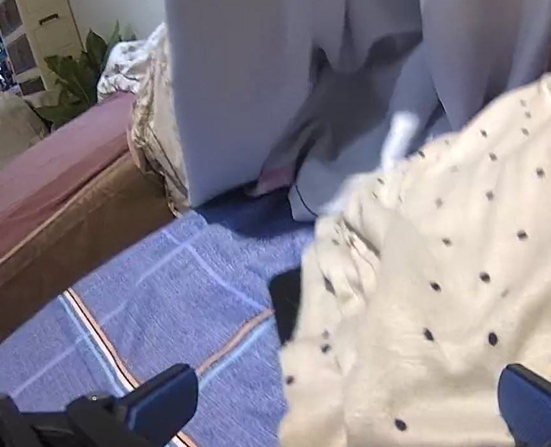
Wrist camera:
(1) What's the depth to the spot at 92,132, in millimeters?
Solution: 1223 mm
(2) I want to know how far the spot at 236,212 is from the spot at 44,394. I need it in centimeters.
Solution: 30.4 cm
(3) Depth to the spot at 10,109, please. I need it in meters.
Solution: 1.975 m
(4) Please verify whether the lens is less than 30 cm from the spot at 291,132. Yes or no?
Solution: no
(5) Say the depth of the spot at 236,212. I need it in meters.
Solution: 0.564 m
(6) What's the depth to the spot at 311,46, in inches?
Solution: 17.3 in
